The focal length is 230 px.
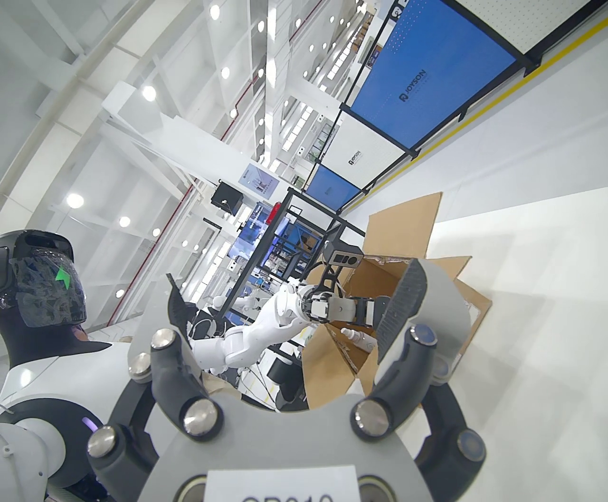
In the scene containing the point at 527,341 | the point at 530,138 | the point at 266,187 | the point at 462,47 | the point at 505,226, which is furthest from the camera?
the point at 266,187

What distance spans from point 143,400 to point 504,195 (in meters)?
1.839

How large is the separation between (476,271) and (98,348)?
0.781m

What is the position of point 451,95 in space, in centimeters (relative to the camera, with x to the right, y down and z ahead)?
(149.7, -150.0, 216.7)

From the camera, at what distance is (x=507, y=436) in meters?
0.284

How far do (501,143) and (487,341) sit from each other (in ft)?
6.156

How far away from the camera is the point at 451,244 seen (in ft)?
1.937

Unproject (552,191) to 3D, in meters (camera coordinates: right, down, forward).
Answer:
(1.245, -0.279, 1.053)

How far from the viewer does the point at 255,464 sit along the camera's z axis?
0.175 feet

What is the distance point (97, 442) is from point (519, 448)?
443 mm

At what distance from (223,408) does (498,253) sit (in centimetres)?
57.0

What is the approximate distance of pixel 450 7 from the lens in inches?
60.33

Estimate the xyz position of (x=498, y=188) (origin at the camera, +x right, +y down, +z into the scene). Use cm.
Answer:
(125.9, -37.4, 140.4)

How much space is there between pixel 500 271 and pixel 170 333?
54.6 centimetres

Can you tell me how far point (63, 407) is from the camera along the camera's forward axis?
0.319m

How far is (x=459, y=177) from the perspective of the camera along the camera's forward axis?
188.3 centimetres

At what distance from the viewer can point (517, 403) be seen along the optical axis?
0.967ft

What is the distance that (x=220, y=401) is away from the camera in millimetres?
64

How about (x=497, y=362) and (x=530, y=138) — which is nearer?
(x=497, y=362)

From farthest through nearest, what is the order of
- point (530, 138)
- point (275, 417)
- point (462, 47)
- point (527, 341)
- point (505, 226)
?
1. point (462, 47)
2. point (530, 138)
3. point (505, 226)
4. point (527, 341)
5. point (275, 417)

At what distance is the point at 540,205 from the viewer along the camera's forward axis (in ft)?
1.328

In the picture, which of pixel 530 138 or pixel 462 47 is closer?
pixel 530 138

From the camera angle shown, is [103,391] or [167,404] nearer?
[167,404]
